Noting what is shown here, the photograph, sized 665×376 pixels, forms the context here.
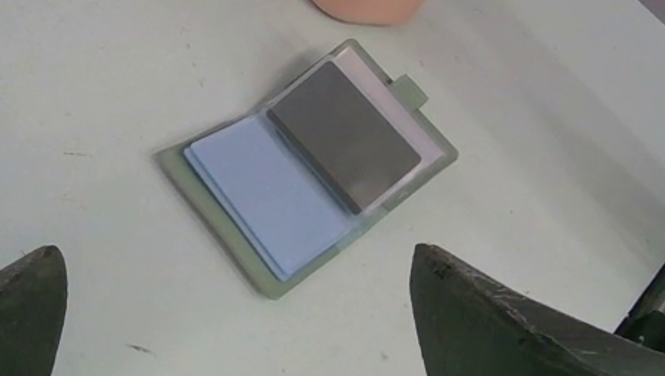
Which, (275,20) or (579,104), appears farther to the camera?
(579,104)

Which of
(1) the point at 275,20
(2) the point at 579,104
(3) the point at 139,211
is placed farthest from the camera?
(2) the point at 579,104

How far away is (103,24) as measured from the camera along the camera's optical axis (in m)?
0.389

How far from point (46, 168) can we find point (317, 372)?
0.592 ft

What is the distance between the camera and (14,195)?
0.311 metres

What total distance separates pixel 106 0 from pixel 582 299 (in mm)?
367

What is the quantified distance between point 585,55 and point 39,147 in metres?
0.468

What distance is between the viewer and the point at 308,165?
1.277 feet

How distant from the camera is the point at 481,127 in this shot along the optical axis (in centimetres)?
48.8

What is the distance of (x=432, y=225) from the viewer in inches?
16.56

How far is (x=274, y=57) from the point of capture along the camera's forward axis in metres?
0.436

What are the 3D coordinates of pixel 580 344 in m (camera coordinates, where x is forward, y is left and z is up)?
(0.093, -0.034, -0.021)

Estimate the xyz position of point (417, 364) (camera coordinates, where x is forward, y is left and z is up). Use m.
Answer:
(0.366, -0.046, -0.098)

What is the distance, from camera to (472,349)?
0.114 metres

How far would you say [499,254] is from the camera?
0.432m

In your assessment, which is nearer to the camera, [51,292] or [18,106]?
[51,292]

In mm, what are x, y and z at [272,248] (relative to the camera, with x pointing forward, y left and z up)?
(351, 34, -34)

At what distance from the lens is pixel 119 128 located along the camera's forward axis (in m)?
0.357

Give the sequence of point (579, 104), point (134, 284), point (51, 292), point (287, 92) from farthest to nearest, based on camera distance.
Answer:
point (579, 104) > point (287, 92) > point (134, 284) > point (51, 292)

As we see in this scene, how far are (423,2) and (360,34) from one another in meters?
0.051

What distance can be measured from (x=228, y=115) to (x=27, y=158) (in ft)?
0.410

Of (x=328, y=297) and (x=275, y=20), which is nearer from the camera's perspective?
(x=328, y=297)

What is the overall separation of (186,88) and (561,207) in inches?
10.91
